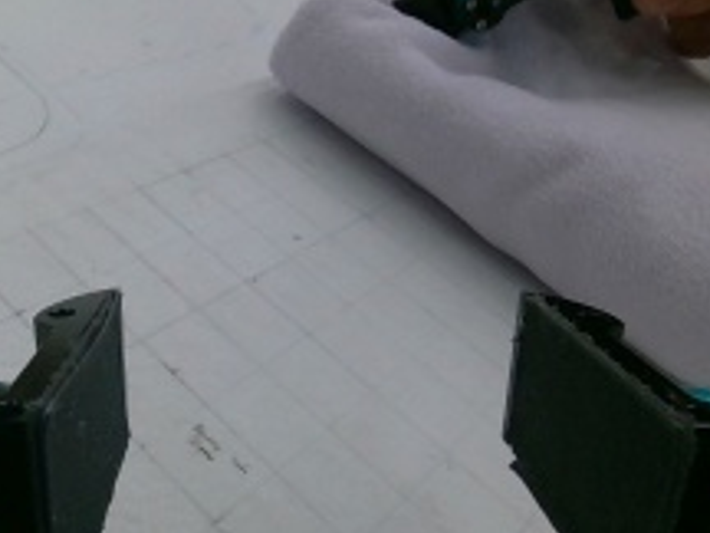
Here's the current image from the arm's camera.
<question>Can you tell me whether the surface at (708, 143) or the surface at (228, 426) is closer to the camera?</question>
<answer>The surface at (228, 426)</answer>
<question>Which sits in front relative to the camera, the surface at (622, 1) or the surface at (691, 241)?</question>
<answer>The surface at (691, 241)</answer>
<question>Tell me how far it is between the surface at (708, 143) and the surface at (691, 241). (in millimetres) No need to be exact.</question>
<answer>Around 38 mm</answer>
<question>For this image, determine the depth of the surface at (465, 320). (in millimetres) No need to be exact.</question>
<answer>Around 223 mm</answer>
<question>Is the surface at (517, 254) at less than 500 mm from the camera?</question>
<answer>Yes</answer>
